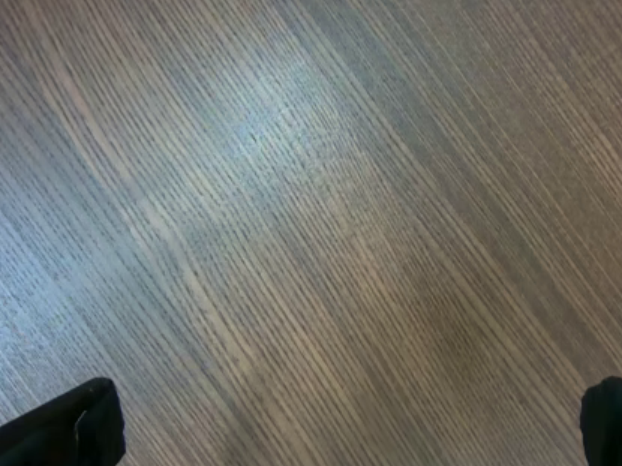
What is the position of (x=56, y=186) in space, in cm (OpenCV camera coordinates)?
(-10.3, -1.9, 21.0)

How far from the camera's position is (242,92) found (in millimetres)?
207

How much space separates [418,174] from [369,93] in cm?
4.0

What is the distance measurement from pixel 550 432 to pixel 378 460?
75mm

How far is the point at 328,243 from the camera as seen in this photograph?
20.5cm

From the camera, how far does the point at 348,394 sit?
20.4 centimetres

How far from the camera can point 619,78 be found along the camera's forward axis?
0.198 m

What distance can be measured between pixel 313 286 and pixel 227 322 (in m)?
0.039

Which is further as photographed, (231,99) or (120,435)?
(231,99)

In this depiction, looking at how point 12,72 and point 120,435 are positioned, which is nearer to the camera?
point 120,435

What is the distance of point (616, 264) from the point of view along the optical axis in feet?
0.650

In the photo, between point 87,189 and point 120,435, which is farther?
point 87,189

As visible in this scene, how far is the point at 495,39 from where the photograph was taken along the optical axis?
0.661 feet

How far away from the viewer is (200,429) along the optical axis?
0.680ft

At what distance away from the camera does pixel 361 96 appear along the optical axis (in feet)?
0.670

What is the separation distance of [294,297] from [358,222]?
4.1 centimetres

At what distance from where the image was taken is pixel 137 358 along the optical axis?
209mm

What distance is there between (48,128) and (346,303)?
14.2 centimetres

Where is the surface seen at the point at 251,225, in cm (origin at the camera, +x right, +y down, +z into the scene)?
(-2.4, -0.3, 20.6)

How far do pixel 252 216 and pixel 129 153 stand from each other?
0.057 metres

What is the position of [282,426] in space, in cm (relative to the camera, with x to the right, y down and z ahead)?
(-1.1, 8.1, 20.6)
